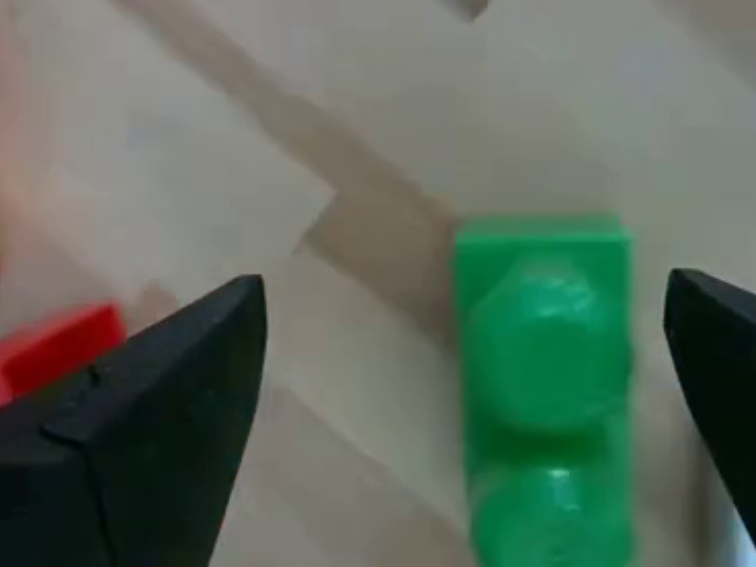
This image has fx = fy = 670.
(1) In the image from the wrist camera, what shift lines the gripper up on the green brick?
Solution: Right by 0.8 cm, down by 0.5 cm.
